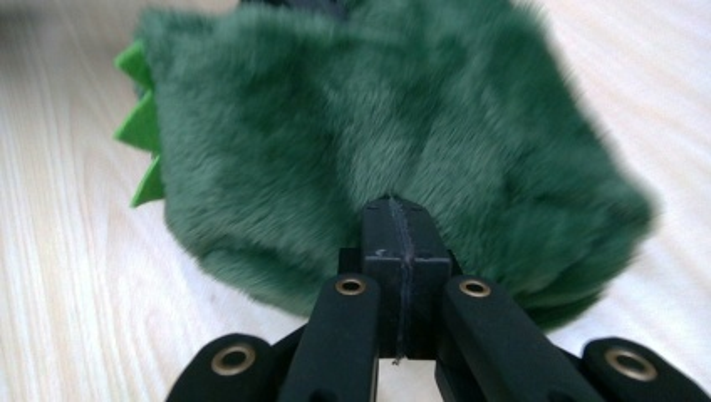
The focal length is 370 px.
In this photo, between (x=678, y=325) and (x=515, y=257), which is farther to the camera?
(x=678, y=325)

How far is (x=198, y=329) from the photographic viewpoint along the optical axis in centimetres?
14.2

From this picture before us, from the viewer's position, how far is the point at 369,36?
0.328 ft

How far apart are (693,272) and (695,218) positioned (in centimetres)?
2.2

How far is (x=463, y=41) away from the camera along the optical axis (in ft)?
0.39

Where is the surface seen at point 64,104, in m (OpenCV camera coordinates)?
(-0.161, -0.053, 0.201)

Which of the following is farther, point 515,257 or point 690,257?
point 690,257

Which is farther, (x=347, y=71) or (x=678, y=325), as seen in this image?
(x=678, y=325)

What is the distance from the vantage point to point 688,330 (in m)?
0.12

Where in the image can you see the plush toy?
(378, 126)

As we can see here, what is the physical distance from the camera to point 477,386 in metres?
0.06

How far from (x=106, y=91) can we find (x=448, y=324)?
0.725 feet

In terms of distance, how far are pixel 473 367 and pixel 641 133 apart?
154 millimetres

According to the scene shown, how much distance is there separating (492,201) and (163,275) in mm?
134

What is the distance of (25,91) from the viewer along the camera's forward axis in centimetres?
20.8

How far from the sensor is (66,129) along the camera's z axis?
193 mm

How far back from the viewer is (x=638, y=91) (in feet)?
0.54

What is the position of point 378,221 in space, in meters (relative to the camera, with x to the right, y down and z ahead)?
(0.006, 0.005, 0.089)
